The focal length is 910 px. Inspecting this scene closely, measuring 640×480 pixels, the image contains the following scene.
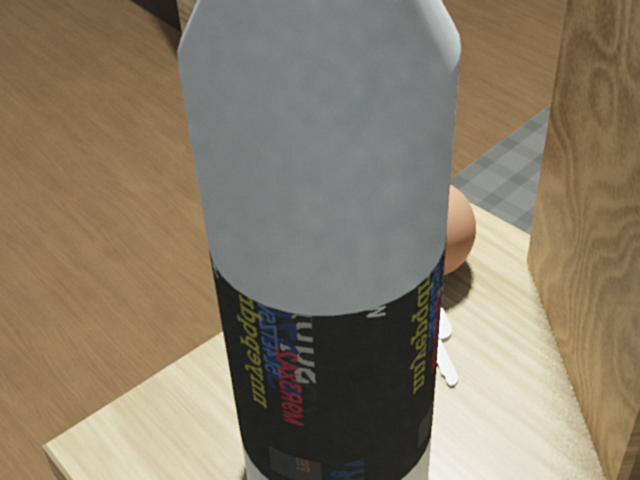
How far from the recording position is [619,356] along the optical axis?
0.40m

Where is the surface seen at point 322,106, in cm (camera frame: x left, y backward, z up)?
(-0.1, -25.1, 3.7)

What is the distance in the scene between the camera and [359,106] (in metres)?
0.25

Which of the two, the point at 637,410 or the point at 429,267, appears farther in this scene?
the point at 637,410

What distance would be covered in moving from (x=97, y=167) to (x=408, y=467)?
1481mm

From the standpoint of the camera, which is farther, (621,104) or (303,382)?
(621,104)

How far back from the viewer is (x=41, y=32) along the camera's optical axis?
7.110 ft

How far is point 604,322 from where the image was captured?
414mm

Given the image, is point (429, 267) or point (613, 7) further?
point (613, 7)

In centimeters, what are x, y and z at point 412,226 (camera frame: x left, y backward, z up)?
(-3.0, -29.2, 0.4)

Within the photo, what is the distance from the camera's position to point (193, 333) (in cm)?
144.7

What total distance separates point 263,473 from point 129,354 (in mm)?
1066

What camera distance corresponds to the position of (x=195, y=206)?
1675 mm

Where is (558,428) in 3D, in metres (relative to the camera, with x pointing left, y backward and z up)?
(-0.118, -0.453, -0.094)

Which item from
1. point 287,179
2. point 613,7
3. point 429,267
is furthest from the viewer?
point 613,7

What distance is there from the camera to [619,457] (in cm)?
41.0

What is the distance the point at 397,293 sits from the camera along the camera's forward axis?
0.31 metres

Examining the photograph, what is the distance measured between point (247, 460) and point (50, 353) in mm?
1095

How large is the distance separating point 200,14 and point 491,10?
199.9 centimetres

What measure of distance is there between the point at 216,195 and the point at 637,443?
227mm

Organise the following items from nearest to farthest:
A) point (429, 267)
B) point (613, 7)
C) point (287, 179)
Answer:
point (287, 179)
point (429, 267)
point (613, 7)

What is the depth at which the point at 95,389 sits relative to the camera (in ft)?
4.50

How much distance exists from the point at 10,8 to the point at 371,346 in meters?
2.18
